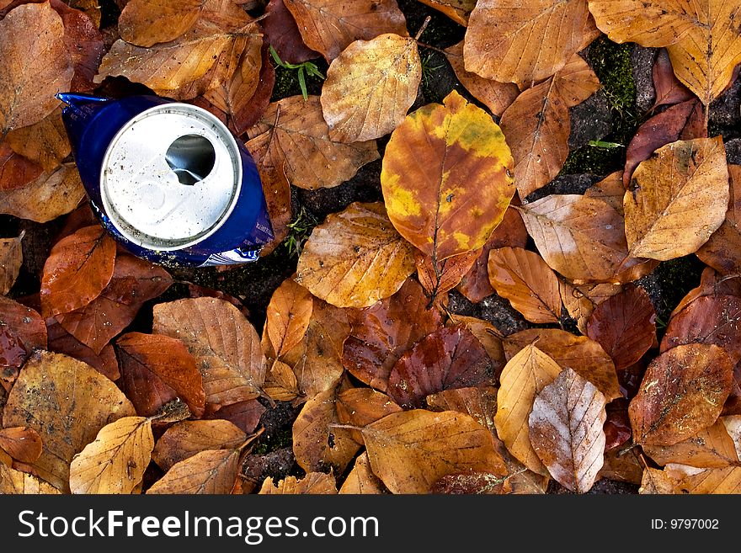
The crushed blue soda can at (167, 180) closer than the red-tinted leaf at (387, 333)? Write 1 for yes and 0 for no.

1

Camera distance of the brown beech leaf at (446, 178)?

45.5 centimeters

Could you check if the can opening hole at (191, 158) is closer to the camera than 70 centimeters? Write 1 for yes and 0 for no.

1

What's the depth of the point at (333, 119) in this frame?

46.7 centimeters

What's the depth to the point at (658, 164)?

47.5 centimeters

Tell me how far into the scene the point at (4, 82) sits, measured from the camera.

45.2 centimeters

